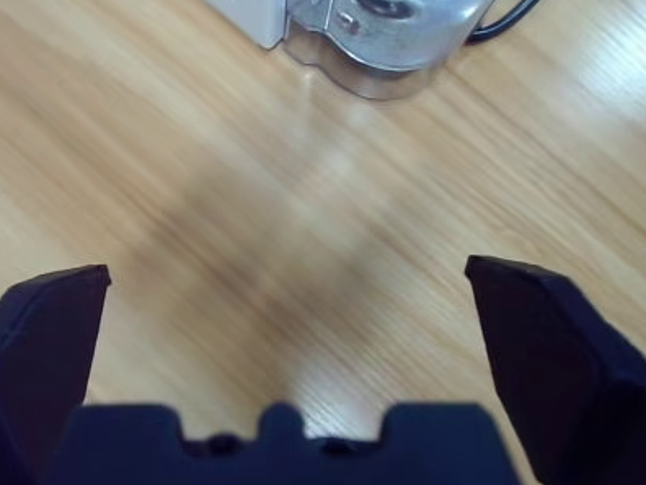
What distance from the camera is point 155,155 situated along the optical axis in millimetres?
219

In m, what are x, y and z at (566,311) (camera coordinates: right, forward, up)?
(0.043, 0.088, -0.012)

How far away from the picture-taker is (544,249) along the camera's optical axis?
23.3cm

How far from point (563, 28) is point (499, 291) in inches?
7.84

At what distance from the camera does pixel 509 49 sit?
0.25m

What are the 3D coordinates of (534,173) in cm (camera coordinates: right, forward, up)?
(9.8, 23.9, 3.1)

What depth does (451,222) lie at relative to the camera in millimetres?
230

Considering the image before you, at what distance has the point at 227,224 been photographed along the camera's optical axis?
0.712ft

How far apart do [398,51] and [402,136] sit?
0.04m

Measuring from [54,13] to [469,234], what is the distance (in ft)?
0.71

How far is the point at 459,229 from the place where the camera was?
0.23 metres

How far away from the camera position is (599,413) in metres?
0.08

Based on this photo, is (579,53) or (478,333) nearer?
(478,333)

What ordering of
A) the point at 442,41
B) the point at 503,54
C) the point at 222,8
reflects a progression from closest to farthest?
the point at 442,41, the point at 222,8, the point at 503,54

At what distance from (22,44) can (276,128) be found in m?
0.12

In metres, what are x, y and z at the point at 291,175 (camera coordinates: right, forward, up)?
(-0.015, 0.225, 0.030)

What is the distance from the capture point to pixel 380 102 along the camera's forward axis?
9.32 inches

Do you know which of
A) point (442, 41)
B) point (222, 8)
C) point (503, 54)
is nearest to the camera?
point (442, 41)

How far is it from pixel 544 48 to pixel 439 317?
0.14 meters

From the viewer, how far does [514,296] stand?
104 mm

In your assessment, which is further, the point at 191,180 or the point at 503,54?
the point at 503,54

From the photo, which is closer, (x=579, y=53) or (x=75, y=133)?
(x=75, y=133)

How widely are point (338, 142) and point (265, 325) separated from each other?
9.1cm
